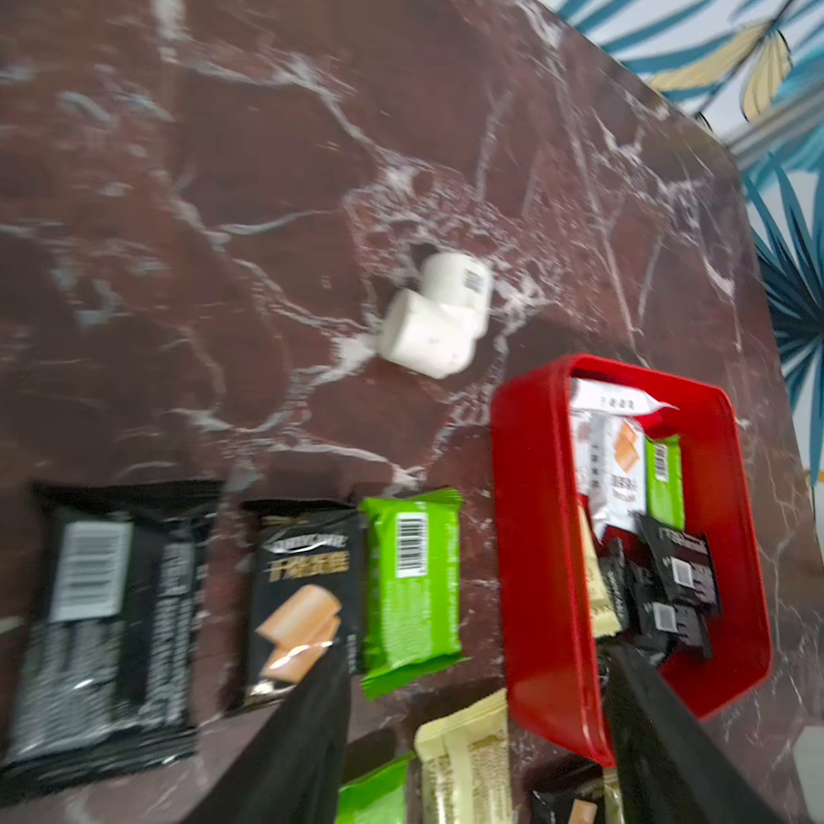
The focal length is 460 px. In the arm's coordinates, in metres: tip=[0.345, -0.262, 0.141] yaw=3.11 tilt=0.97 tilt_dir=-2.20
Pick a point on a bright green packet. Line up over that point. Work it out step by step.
Bright green packet: at (362, 796)
Where the gripper would land: (299, 619)
Error right in the picture ≈ 0.032 m
Error up in the picture ≈ -0.064 m
Picture right, in the arm's axes = (cos(yaw), sin(yaw)) = (cos(3.11), sin(3.11)) = (-1.000, 0.032)
Picture up, in the arm's axes = (-sin(yaw), cos(yaw)) = (-0.032, -1.000)
Move = error right × picture right + error up × picture up = 0.032 × (-1.000, 0.032) + (-0.064) × (-0.032, -1.000) = (-0.030, 0.065) m
Target = tip + move = (0.345, -0.262) + (-0.030, 0.065) = (0.315, -0.197) m
Distance to move = √((-0.030)² + 0.065²) = 0.072 m
Lined up before moving (within 0.02 m)? 0.072 ≥ 0.02, so no
